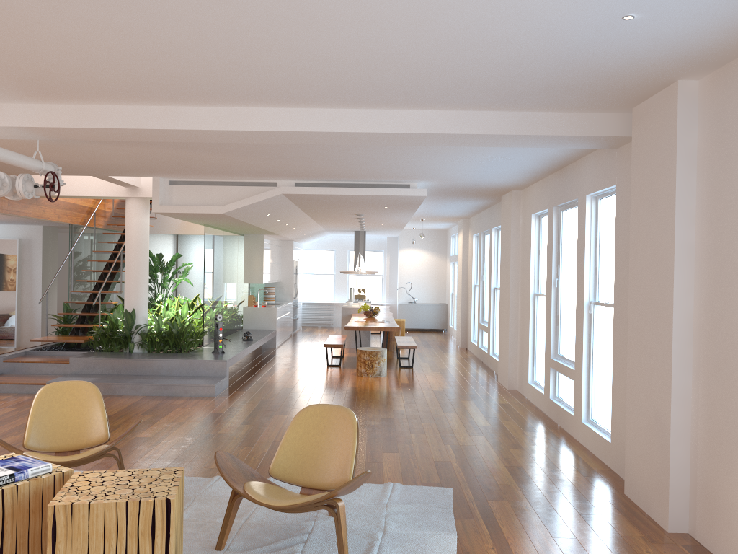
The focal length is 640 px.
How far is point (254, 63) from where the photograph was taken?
12.3 ft

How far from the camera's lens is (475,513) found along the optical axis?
4220 mm

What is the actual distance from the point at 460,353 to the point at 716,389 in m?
8.91

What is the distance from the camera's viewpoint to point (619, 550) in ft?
12.1

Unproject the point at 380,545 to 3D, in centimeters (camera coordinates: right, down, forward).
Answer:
(7, 154, 368)

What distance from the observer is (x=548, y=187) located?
23.9 feet

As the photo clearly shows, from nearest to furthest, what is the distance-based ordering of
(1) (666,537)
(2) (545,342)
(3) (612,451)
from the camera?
(1) (666,537)
(3) (612,451)
(2) (545,342)

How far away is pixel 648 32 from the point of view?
10.4 feet

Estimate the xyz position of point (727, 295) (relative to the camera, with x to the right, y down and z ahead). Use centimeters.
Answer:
(200, 10, 357)

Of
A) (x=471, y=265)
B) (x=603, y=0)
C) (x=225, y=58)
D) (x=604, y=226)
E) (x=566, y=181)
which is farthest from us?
(x=471, y=265)

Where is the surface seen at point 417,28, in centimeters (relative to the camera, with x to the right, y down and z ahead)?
(24, -123, 317)

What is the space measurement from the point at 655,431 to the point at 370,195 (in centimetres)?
465

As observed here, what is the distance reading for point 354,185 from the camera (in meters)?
8.09

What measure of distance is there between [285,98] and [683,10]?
8.48 feet

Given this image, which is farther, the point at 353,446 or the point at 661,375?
the point at 661,375

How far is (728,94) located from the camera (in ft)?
11.8

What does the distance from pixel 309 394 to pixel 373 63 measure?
528cm

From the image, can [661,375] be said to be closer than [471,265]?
Yes

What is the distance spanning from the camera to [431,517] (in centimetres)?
413

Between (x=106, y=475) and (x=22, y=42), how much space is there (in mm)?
2360

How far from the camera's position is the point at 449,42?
3.35 metres

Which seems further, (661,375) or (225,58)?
(661,375)

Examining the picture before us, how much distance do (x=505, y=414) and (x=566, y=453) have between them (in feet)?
5.02
